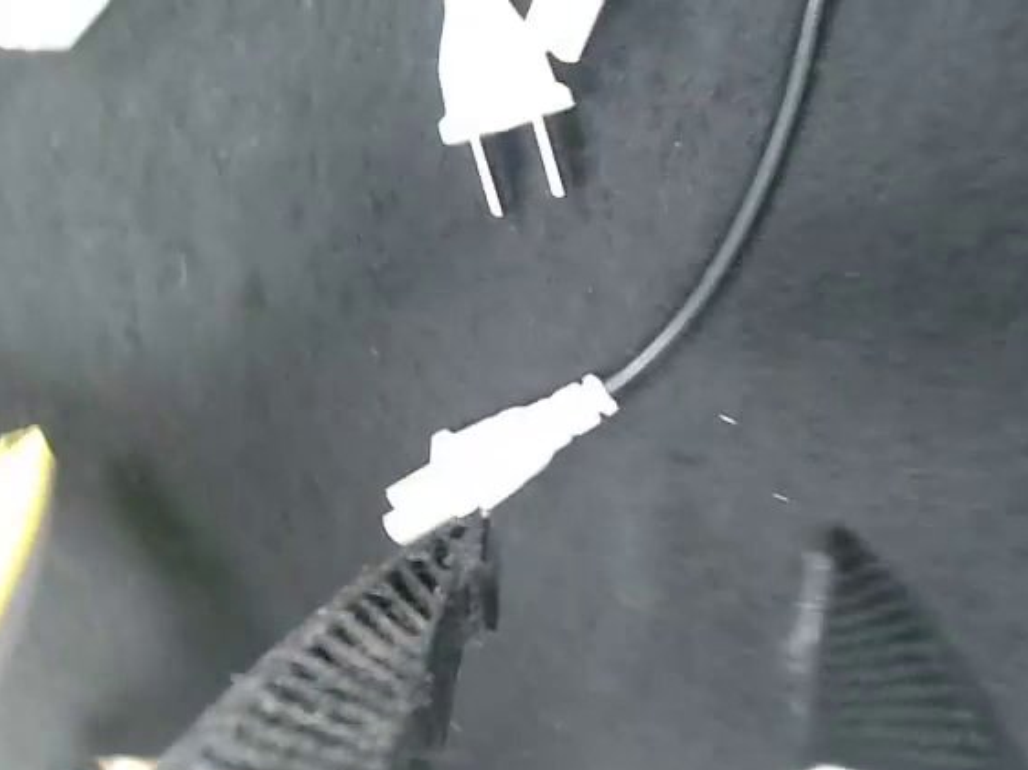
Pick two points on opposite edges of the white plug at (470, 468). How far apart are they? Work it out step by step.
Physical size: about 5.8 cm
Opposite edges: (390, 501), (618, 410)
Apparent size = sqrt((618 - 390)^2 + (501 - 410)^2) = 245 px
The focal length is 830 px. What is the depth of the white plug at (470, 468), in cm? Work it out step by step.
Distance from the camera = focal length * physical size / apparent size = 830 * 5.8 / 245 = 19.6 cm
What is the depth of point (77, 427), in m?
0.202
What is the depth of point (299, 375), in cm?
18.7
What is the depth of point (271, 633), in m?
0.212
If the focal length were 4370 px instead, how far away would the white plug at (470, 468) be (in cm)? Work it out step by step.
Distance from the camera = focal length * physical size / apparent size = 4370 * 5.8 / 245 = 103.5 cm
